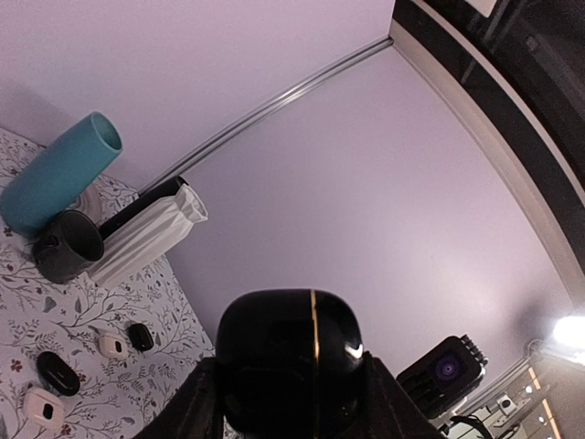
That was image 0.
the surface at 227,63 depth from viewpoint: 656 mm.
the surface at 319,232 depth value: 813 mm.
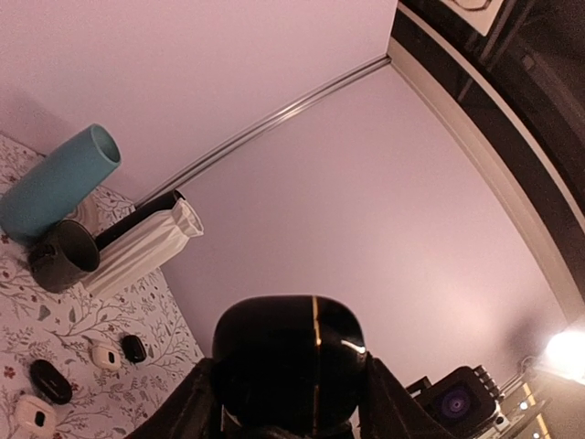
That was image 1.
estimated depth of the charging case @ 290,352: 76 mm.
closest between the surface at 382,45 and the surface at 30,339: The surface at 30,339.
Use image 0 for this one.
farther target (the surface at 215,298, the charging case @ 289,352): The surface at 215,298.
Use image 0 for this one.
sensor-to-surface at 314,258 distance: 803 mm.
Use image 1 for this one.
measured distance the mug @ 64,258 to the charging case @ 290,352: 412 mm.
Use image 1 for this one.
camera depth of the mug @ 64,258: 349 mm.
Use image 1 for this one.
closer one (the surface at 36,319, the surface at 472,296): The surface at 36,319.
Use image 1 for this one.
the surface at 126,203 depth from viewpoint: 809 mm.
